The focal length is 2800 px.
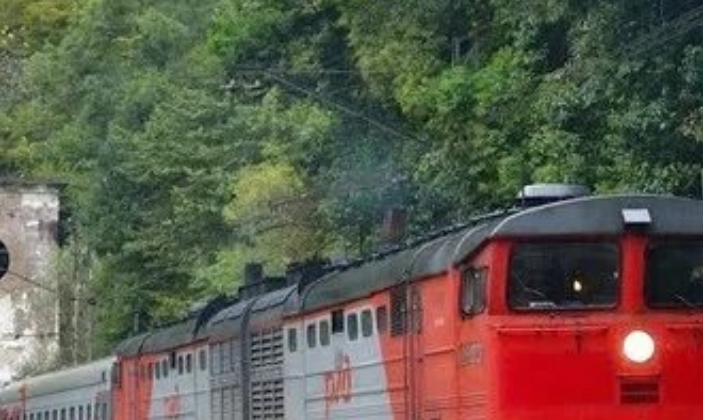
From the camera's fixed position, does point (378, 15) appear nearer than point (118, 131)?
Yes

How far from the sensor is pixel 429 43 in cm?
4088

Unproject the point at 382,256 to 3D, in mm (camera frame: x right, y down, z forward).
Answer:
(287, 435, 26006)

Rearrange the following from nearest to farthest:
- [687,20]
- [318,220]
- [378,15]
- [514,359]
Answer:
[514,359], [687,20], [378,15], [318,220]

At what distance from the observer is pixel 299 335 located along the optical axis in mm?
28741

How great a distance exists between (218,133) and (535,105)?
4010cm

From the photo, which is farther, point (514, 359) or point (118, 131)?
point (118, 131)

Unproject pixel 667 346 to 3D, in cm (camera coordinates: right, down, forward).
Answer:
(252, 109, 2228)

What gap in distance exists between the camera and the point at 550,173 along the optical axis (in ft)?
106

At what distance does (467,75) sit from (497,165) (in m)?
1.99

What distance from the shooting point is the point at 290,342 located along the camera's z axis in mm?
29162

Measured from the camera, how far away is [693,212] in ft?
74.6

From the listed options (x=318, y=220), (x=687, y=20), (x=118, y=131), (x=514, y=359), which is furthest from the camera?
(x=118, y=131)

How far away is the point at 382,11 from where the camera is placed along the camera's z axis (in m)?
41.8

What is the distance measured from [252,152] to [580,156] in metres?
41.2

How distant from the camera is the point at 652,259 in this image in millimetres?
22470

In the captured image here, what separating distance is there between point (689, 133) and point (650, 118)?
493 mm

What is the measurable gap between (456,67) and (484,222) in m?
15.9

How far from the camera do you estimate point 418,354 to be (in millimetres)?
23962

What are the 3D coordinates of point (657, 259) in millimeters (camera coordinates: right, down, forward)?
(2458, 393, 22485)

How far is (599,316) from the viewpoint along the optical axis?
73.0ft

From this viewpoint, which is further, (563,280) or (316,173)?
(316,173)

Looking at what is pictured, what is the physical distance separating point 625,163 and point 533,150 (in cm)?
313
